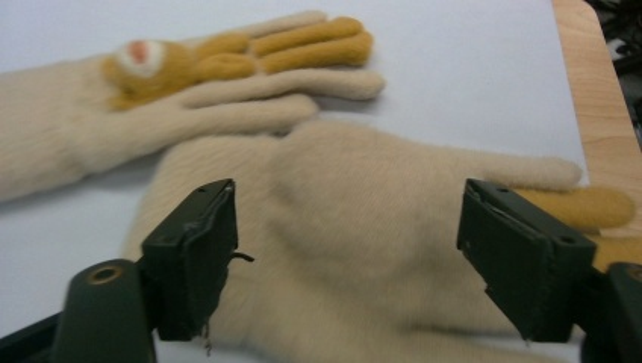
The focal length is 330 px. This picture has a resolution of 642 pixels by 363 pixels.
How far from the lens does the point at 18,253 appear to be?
13.0 centimetres

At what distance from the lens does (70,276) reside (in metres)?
0.126

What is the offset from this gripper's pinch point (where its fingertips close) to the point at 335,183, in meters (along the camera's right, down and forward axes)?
(-0.003, -0.006, 0.011)

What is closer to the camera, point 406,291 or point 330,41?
point 406,291

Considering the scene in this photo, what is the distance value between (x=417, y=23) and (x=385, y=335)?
0.188m

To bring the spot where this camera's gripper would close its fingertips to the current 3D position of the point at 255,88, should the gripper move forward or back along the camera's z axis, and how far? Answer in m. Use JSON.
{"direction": "forward", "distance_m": 0.040}

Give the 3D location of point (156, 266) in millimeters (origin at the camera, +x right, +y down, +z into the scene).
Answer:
(-32, 17, 63)

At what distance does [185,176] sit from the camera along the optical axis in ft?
0.379

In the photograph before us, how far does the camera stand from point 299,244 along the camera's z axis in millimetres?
119

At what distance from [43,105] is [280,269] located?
0.129 metres

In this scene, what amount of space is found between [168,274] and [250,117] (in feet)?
0.307

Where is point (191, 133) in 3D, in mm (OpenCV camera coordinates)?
(-54, -20, 138)

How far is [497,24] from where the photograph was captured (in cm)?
20.9

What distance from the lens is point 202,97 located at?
147 millimetres

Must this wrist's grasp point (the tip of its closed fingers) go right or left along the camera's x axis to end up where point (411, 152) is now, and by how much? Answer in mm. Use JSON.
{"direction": "right", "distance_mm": 29}

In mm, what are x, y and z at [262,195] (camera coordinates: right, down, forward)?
(-20, 5, 114)

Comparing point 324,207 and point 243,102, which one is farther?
point 243,102

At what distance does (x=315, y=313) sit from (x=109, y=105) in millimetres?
126

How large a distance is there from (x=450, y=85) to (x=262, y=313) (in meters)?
0.152

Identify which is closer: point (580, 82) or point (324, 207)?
point (324, 207)

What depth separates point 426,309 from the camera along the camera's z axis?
0.112m

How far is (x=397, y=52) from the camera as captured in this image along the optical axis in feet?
0.638

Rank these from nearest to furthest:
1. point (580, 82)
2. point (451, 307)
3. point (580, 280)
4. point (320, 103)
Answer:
point (580, 280) → point (451, 307) → point (320, 103) → point (580, 82)

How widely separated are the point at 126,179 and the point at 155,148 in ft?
0.079

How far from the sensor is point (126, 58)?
0.141m

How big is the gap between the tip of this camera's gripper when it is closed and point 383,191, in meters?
0.019

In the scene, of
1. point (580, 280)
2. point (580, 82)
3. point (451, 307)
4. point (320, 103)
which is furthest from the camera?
point (580, 82)
